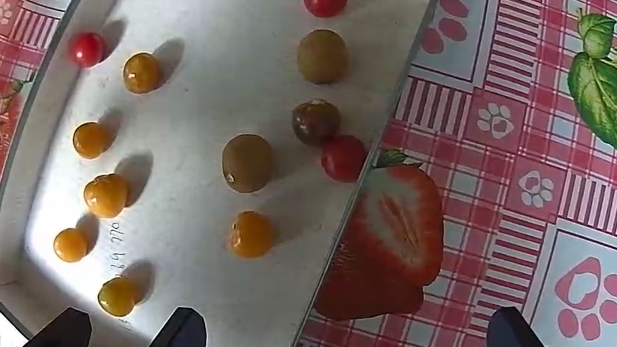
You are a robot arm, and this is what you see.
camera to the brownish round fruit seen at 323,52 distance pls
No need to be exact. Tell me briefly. The depth is 18 cm.
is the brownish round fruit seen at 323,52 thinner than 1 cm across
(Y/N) N
